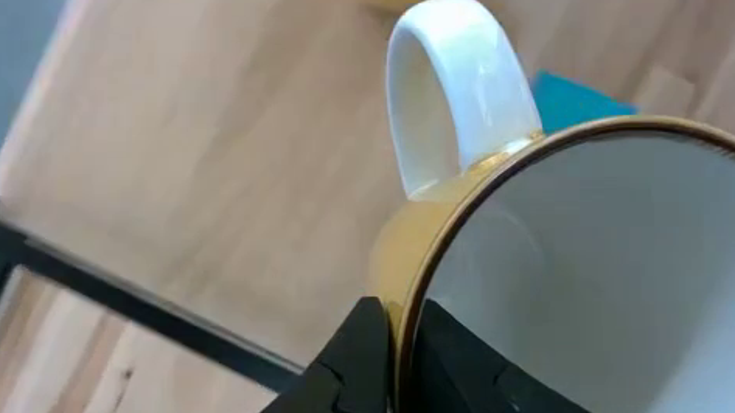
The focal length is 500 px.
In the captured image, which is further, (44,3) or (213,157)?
(44,3)

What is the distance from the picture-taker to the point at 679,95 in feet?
1.248

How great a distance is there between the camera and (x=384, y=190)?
8.88 inches

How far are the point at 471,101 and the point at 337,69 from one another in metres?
0.134

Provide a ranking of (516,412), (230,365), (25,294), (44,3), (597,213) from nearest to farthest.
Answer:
(516,412)
(597,213)
(230,365)
(25,294)
(44,3)

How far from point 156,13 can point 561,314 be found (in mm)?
206

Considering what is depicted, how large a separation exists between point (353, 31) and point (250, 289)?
12.3 centimetres

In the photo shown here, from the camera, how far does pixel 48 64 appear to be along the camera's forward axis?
0.228m

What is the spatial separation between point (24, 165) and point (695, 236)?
0.257 metres

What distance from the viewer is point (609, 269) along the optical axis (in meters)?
0.126

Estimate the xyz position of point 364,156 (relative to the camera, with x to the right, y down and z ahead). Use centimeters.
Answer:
(-0.2, -2.2, 22.6)

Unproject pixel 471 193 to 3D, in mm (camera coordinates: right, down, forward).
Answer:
(18, -2, 87)

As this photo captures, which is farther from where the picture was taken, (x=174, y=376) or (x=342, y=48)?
(x=174, y=376)

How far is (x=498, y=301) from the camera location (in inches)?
5.04

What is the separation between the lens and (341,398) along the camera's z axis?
6.2 cm

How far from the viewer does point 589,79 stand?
379mm

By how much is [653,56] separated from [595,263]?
1.060ft

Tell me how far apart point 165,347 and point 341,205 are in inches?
8.83

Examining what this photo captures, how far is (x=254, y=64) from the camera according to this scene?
22.5 cm

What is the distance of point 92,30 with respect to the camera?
8.84 inches

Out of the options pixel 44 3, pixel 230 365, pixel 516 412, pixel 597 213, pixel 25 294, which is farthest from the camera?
pixel 44 3

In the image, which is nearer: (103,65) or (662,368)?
(662,368)

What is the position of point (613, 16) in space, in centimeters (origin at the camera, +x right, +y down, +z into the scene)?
(18.1, -14.0, 38.1)
